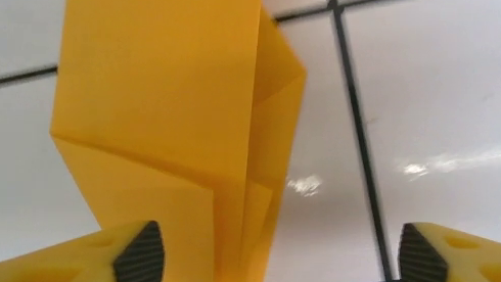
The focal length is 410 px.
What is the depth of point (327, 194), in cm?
14.3
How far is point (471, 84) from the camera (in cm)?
13.9
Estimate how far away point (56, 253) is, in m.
0.074
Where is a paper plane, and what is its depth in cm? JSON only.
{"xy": [171, 81], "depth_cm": 14.2}
